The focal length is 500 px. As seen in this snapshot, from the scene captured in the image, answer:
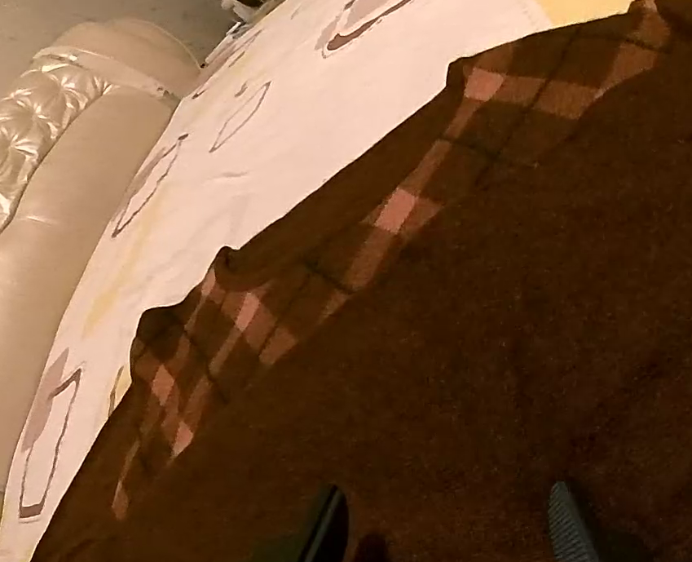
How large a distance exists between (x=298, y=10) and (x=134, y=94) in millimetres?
694

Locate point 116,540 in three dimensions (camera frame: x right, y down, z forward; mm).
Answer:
(-145, 142, 247)

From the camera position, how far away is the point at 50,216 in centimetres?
108.3

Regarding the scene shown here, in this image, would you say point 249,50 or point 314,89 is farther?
point 249,50

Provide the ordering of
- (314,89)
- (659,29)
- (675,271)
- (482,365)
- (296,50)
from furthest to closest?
1. (296,50)
2. (314,89)
3. (659,29)
4. (482,365)
5. (675,271)

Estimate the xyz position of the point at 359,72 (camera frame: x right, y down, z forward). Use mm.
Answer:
(4, -165, 373)

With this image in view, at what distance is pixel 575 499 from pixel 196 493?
169mm

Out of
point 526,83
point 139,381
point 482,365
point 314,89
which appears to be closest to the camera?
point 482,365

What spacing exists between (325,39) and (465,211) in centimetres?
46.7

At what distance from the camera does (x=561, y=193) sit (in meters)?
0.14

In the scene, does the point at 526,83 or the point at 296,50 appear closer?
the point at 526,83

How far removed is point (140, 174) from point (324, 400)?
3.948 ft

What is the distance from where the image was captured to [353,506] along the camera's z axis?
0.433ft

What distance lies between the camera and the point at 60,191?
3.716 feet

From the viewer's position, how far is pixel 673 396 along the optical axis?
0.09m

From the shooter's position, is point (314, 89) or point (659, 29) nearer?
point (659, 29)

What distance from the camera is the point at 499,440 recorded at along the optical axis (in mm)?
111

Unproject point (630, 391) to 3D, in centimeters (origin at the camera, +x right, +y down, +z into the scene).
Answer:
(6.0, 2.3, 9.3)

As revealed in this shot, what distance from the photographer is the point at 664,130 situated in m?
0.12

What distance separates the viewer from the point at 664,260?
102 millimetres

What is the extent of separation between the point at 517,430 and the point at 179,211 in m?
0.53

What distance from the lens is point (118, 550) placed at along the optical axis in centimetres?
23.7

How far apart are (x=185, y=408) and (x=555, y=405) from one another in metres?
0.20
